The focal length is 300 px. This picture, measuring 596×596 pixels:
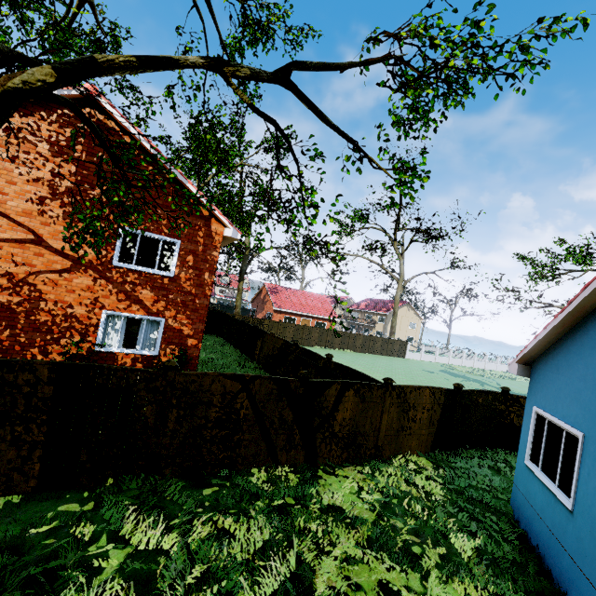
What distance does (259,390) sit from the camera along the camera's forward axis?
7.31m

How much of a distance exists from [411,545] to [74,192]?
13.4 m

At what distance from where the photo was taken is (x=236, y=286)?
7369 centimetres

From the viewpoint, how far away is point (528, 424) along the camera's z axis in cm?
746

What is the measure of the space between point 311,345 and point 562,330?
29.2m

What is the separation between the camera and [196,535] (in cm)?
521

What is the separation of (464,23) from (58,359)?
12.9 meters

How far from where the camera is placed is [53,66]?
355 centimetres

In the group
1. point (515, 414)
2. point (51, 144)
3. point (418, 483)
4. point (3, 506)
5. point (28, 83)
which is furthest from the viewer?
point (515, 414)

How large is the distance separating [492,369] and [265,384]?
5661cm

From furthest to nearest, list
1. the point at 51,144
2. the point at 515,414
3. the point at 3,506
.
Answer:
1. the point at 515,414
2. the point at 51,144
3. the point at 3,506

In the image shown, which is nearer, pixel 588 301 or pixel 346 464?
pixel 588 301

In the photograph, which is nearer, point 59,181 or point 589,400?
point 589,400

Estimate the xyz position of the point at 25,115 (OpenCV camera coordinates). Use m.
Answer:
(-8.39, -5.61, 9.18)

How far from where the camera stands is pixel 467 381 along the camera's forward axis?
99.8 feet

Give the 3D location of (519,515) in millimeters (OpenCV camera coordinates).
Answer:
(5308, 5219, 7152)

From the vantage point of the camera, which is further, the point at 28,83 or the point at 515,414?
the point at 515,414

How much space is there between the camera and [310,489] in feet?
22.7

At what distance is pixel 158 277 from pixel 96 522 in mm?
7759

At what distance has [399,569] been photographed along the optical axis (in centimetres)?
513

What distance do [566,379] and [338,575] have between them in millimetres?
5845

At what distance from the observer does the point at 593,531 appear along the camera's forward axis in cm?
482

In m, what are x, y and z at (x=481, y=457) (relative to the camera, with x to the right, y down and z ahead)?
(6.52, 5.66, 10.56)
